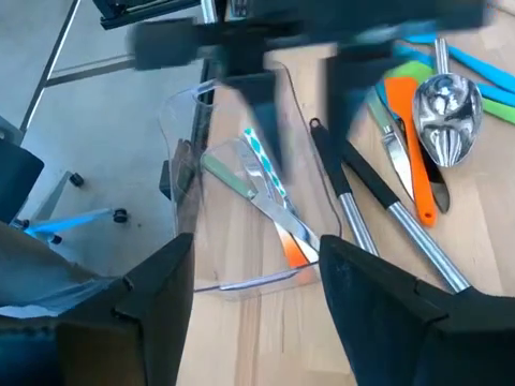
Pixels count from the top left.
Horizontal and vertical move so the jaws point at the silver spoon at (447, 107) in centimeters? Answer in JSON. Use signs: + is right and down.

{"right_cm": 23.6, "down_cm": -0.7}

Depth to the silver spoon at (447, 107), please. Give it in centimeters. Answer in JSON.

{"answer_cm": 38.8}

